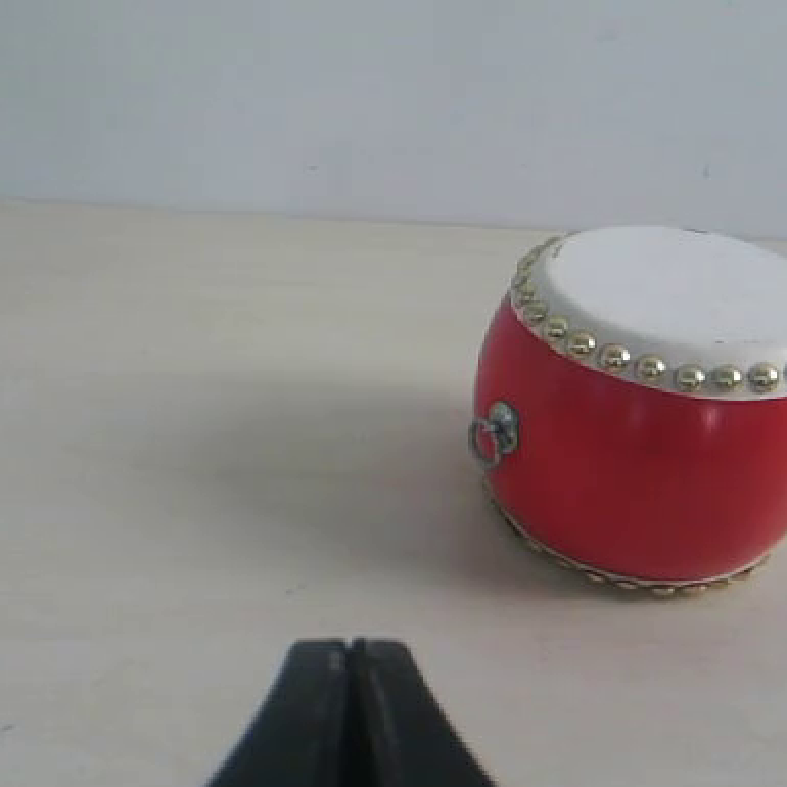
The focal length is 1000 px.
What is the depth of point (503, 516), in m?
0.417
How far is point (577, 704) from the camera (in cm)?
34.7
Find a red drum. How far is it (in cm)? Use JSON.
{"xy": [663, 387], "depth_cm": 33.2}
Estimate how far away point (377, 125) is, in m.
0.653
